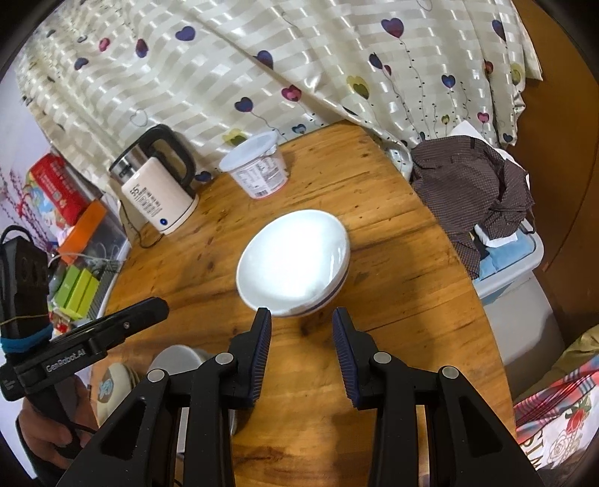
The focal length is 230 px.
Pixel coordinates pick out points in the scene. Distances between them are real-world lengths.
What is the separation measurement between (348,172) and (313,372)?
300 millimetres

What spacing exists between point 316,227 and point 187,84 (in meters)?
0.55

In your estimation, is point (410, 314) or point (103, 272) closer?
point (410, 314)

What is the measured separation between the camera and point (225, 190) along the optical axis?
1.700 feet

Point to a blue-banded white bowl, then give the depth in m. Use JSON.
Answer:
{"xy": [294, 262], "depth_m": 0.245}

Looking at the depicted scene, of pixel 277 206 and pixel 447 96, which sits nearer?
pixel 277 206

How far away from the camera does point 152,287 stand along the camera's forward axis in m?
0.41

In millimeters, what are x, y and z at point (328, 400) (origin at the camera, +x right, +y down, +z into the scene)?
(25, 127, 171)

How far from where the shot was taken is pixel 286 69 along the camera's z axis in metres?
0.37

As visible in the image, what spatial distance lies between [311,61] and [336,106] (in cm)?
11.6

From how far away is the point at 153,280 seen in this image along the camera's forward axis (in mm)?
421

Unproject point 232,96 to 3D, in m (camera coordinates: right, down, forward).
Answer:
(-0.172, -0.404, 0.472)

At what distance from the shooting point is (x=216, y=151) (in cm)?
54.8

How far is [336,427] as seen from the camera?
6.01 inches

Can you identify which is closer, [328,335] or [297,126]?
[328,335]

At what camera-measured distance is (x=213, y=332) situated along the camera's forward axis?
0.890ft

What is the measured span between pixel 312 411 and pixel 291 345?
0.233 ft

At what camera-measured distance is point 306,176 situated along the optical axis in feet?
1.31
